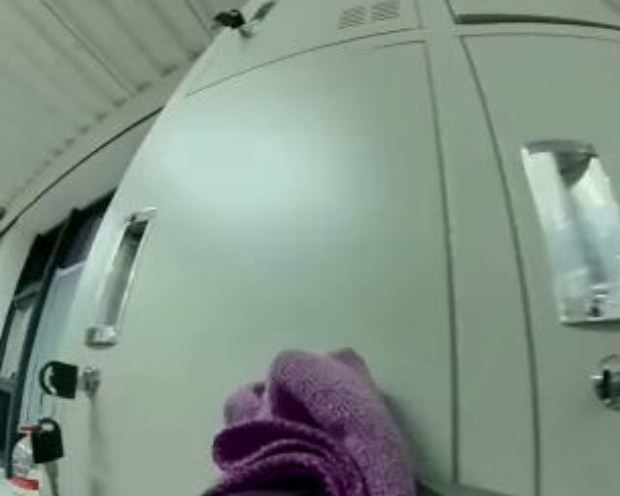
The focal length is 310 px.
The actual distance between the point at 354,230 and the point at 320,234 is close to 19 mm.
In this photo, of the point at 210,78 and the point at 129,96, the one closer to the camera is the point at 210,78.
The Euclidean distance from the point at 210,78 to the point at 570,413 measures 444 mm.
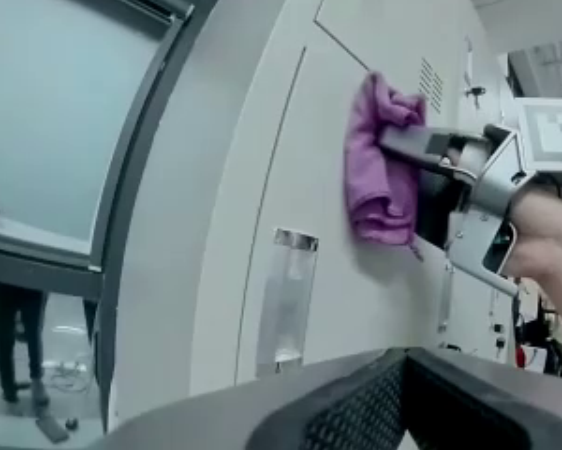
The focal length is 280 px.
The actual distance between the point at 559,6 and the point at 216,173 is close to 2031 mm.
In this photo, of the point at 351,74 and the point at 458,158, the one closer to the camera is the point at 458,158.
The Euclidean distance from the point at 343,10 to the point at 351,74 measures 69 mm.
